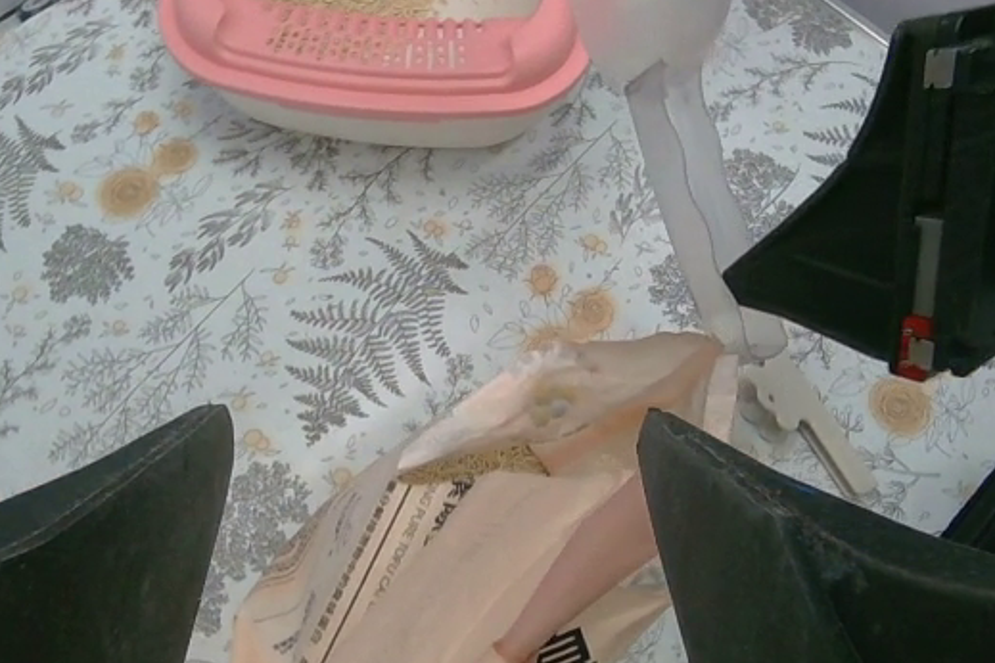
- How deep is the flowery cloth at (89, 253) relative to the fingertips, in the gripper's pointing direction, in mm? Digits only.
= 280
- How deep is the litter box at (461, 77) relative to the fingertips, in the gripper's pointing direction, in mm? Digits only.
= 322
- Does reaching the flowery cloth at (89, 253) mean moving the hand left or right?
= left
